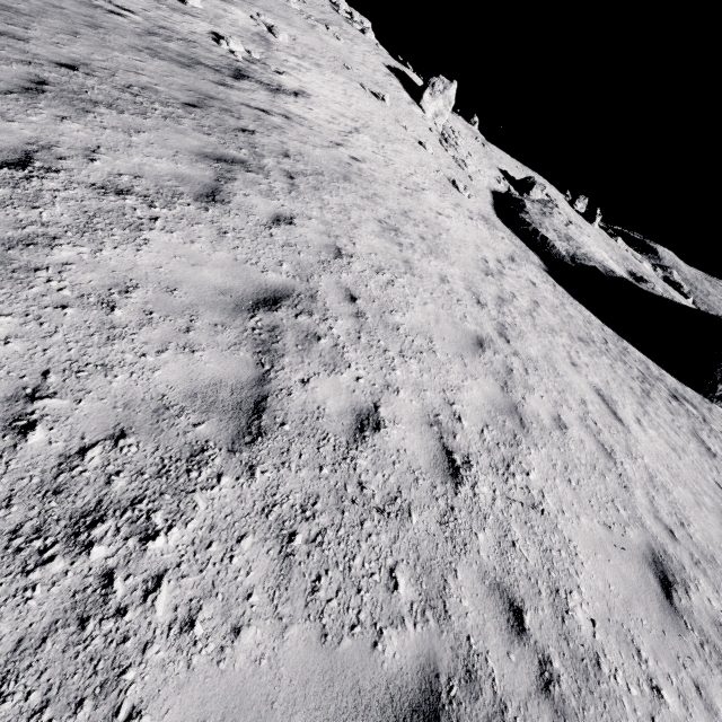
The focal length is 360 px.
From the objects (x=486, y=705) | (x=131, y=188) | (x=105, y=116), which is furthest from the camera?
(x=105, y=116)

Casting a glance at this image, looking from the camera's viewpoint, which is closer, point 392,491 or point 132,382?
point 132,382

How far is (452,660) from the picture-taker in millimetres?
2488

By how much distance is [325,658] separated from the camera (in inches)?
85.8

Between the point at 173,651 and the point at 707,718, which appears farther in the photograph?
the point at 707,718

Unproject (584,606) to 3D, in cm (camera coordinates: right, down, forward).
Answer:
(211, 231, 340)

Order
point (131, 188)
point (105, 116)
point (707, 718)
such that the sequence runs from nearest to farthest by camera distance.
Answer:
1. point (707, 718)
2. point (131, 188)
3. point (105, 116)

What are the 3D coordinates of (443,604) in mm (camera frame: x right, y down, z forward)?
(632, 1853, 2752)

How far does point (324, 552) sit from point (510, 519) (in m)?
2.17

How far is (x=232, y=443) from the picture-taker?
2.89 m

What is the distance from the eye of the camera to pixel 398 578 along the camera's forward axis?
2744 mm

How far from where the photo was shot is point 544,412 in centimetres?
614

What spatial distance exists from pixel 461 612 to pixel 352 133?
18.4m

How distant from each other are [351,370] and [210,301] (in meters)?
1.73

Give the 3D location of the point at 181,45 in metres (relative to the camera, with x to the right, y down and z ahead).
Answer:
(-6.03, -10.56, 12.09)

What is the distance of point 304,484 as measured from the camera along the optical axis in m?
2.93

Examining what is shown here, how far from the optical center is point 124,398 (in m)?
2.74

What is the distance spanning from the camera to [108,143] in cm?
521

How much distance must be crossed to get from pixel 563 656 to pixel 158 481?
3398 mm

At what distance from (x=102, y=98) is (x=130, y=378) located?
6.23 meters

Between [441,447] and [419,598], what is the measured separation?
5.29 feet

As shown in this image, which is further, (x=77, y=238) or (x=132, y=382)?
(x=77, y=238)

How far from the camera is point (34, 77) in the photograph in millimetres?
5609
